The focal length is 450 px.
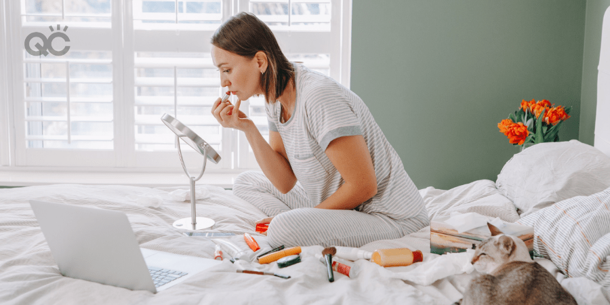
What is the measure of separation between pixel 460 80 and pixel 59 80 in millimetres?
2039

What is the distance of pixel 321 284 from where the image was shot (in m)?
0.85

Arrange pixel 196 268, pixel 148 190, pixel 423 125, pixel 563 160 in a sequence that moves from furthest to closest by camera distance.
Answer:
pixel 423 125, pixel 148 190, pixel 563 160, pixel 196 268

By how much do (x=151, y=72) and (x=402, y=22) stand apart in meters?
1.32

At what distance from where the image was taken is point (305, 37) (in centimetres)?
237

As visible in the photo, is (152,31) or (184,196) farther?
(152,31)

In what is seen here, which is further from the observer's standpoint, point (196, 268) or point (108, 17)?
point (108, 17)

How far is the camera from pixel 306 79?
1308 millimetres

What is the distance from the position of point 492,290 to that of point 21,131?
2.56m

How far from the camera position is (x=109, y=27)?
93.3 inches

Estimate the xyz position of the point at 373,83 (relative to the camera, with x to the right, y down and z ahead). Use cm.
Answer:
(34, -35, 227)

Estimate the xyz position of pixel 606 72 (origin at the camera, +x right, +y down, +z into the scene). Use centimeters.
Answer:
(106, -28, 158)

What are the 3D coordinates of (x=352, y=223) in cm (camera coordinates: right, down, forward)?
(12, 19, 119)

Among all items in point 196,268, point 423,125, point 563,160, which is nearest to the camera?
point 196,268

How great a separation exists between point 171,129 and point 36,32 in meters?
1.60

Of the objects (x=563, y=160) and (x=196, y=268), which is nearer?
(x=196, y=268)

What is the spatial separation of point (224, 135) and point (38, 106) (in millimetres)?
1022

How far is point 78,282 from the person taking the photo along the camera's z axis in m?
0.79

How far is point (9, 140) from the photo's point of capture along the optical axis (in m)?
2.45

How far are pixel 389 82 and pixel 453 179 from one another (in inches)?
23.7

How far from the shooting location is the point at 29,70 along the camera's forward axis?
242 centimetres

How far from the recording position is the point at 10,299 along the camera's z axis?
28.7 inches

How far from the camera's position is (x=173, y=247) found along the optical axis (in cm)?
102
